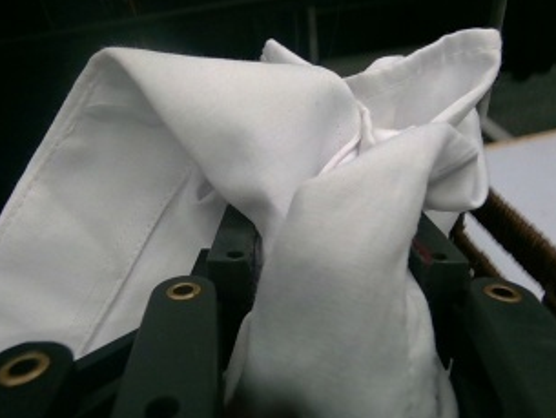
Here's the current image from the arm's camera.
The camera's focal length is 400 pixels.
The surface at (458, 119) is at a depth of 4 inches.
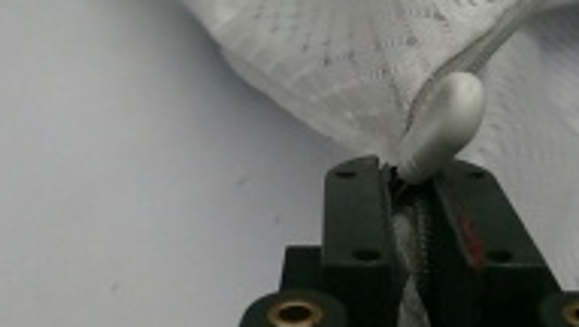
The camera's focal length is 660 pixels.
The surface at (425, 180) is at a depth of 4 inches.
